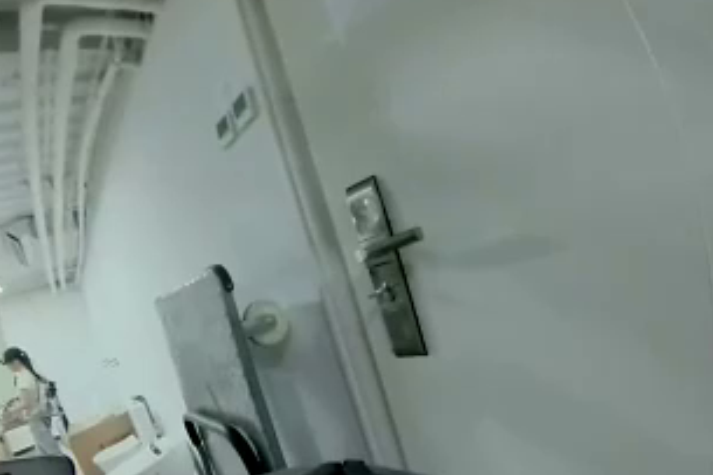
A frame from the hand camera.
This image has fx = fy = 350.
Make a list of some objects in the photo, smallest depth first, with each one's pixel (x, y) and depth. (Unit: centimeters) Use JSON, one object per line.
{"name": "white wall switch", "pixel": [244, 106], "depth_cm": 82.8}
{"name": "white pipe", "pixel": [78, 31], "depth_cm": 98.4}

